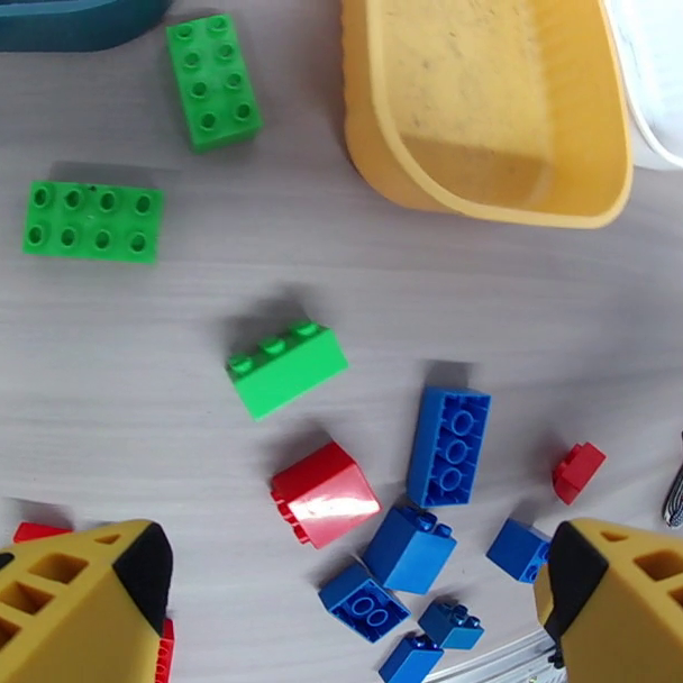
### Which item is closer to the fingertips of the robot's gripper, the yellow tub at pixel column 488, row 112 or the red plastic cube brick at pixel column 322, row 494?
red plastic cube brick

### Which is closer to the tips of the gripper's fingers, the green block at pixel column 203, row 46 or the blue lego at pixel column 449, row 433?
blue lego

